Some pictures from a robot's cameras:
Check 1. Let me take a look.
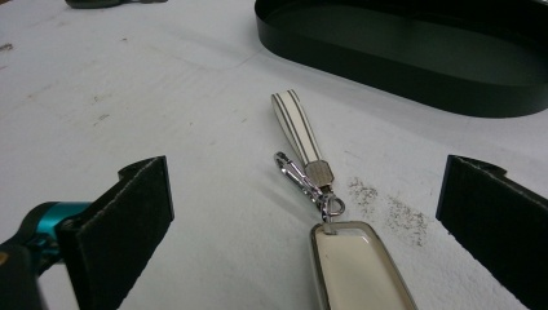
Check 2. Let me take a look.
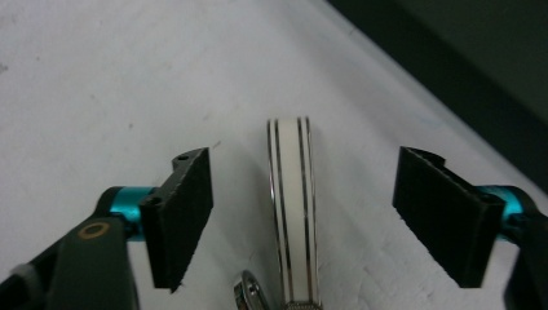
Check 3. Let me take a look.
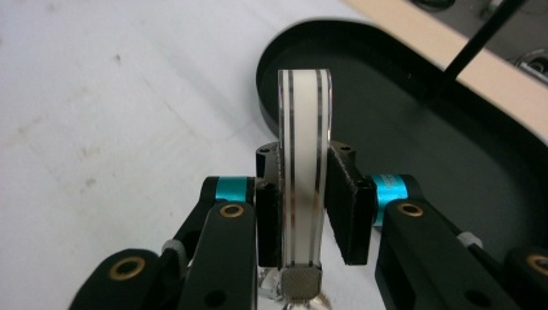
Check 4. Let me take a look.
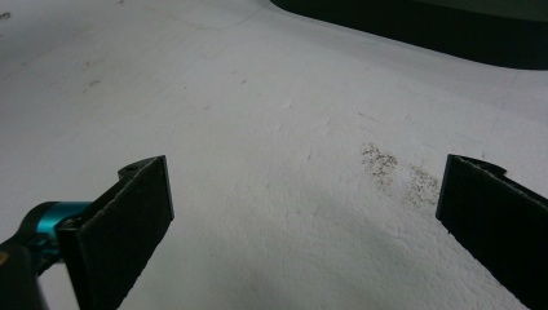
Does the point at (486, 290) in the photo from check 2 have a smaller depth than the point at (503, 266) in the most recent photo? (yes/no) No.
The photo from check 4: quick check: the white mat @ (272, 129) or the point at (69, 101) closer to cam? The white mat @ (272, 129).
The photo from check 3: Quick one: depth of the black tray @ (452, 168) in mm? Approximately 256 mm.
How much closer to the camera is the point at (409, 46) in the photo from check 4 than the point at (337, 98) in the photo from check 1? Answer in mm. 39 mm.
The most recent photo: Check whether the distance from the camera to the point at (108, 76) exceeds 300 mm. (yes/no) No.
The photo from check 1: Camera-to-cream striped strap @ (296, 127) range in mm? Approximately 204 mm.
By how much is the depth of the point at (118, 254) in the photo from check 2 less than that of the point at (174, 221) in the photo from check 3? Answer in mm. 186 mm.
